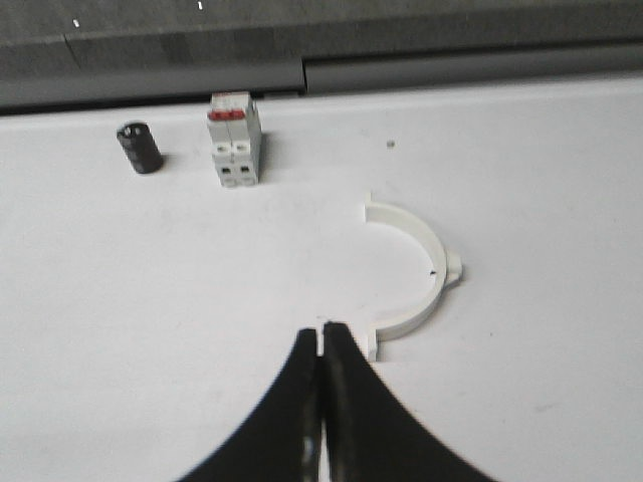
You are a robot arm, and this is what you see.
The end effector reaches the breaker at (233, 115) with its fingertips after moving 7.9 centimeters to the left, 1.2 centimeters up and 33.8 centimeters forward.
